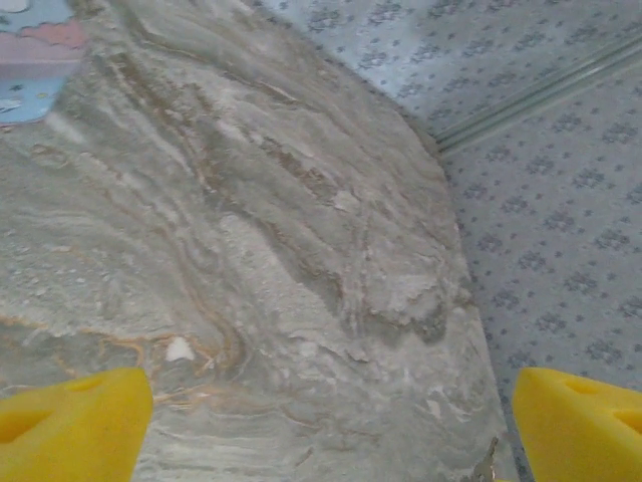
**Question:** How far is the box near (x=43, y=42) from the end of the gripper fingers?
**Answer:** 0.327m

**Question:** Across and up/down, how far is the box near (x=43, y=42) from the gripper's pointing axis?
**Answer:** left 0.205m, up 0.076m

